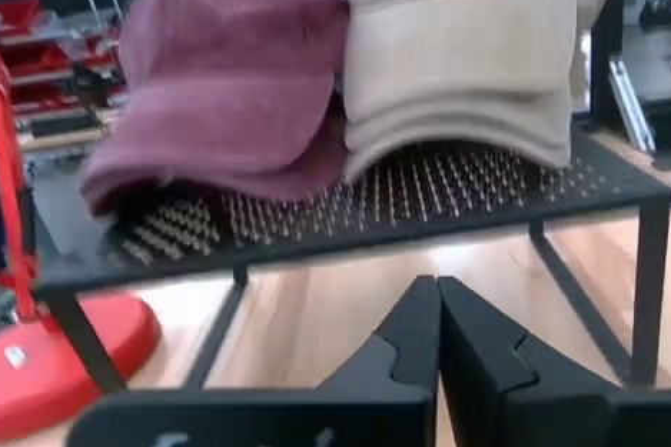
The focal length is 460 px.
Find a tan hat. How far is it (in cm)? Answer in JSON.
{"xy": [461, 24], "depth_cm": 24.8}
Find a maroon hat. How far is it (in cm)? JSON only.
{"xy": [232, 36], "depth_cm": 27.3}
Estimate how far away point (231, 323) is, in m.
0.409
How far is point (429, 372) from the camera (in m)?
0.063
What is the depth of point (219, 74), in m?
0.271
